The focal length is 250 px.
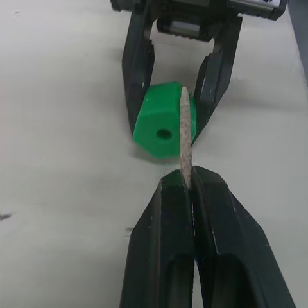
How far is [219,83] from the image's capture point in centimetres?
13.5

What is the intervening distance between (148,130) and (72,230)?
6.0 centimetres

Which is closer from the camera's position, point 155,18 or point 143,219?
point 143,219

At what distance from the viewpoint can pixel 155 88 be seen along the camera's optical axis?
13.9 centimetres

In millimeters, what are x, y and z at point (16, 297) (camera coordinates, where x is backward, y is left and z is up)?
(-105, 56, -59)

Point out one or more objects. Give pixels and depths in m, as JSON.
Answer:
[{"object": "green block", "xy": [164, 125], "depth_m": 0.125}]

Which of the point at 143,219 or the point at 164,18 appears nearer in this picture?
the point at 143,219

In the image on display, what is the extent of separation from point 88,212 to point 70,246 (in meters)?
0.017

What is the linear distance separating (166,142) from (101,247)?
0.194 feet

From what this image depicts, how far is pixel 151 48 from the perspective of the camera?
148mm

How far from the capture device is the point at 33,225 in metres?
0.122

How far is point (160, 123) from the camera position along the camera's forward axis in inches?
4.93

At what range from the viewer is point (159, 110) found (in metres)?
0.123

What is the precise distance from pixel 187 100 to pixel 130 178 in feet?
0.166

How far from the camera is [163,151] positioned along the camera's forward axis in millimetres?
136

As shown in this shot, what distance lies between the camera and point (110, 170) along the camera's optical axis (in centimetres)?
13.9

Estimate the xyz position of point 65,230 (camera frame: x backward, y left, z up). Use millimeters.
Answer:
(-121, 42, -36)
